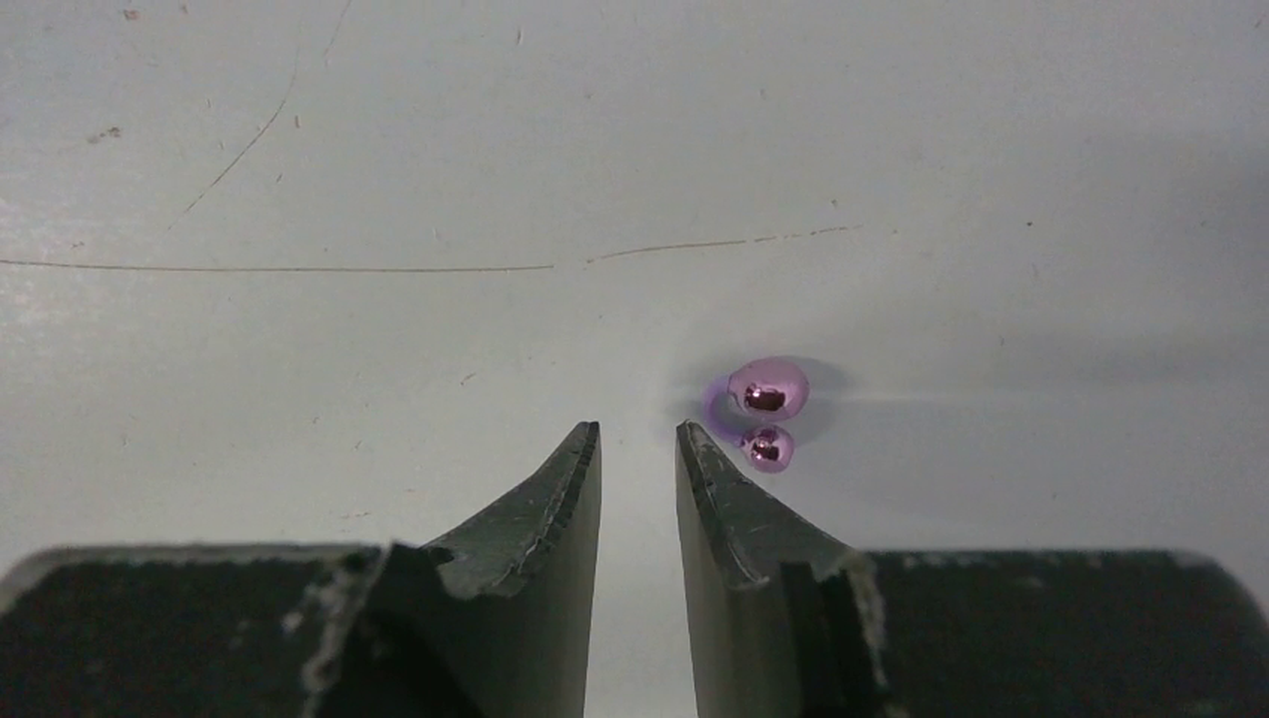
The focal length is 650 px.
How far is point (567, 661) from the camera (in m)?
0.076
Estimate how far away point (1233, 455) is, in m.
0.184
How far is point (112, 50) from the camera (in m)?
0.136
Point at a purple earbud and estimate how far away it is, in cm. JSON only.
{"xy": [763, 388], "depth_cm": 15.8}
